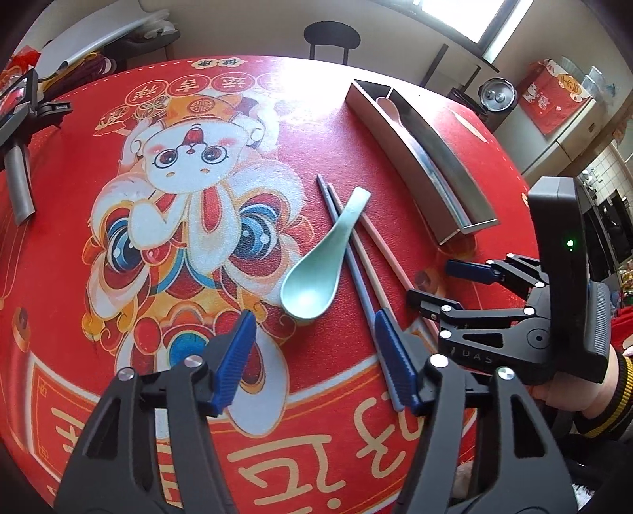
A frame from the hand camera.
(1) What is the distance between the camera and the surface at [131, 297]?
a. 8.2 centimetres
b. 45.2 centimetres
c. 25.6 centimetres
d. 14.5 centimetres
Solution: d
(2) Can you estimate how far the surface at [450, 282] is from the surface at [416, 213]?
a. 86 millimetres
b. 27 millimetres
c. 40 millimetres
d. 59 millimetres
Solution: a
